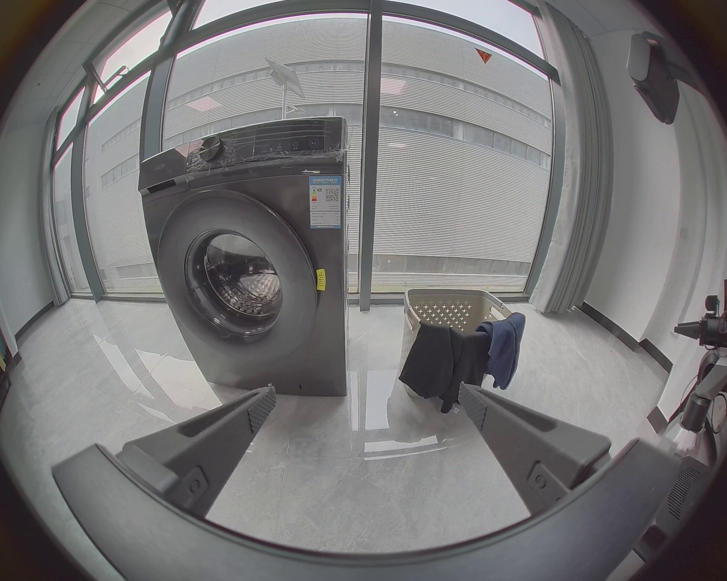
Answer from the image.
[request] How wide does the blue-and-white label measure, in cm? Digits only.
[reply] 6.6
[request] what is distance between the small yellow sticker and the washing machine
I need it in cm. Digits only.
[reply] 20.9
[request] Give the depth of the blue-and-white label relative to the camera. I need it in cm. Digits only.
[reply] 38.4
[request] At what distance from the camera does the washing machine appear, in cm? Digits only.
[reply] 47.6
